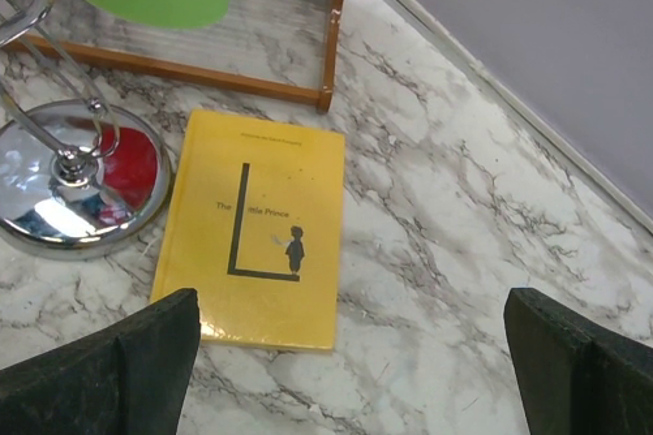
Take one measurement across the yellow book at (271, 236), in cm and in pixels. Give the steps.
Real size ~ 14.7 cm
Edge pixels: (169, 218), (339, 248)
Size in the image = sqrt((339 - 169)**2 + (248 - 218)**2) = 173 px
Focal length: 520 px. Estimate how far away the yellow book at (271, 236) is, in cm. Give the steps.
Depth = focal length * real size / size in the image = 520 * 14.7 / 173 = 44.2 cm
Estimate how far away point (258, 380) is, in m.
0.410
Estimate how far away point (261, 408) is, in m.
0.402
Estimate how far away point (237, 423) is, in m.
0.393
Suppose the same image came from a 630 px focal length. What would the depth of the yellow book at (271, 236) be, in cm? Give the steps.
Depth = focal length * real size / size in the image = 630 * 14.7 / 173 = 53.5 cm
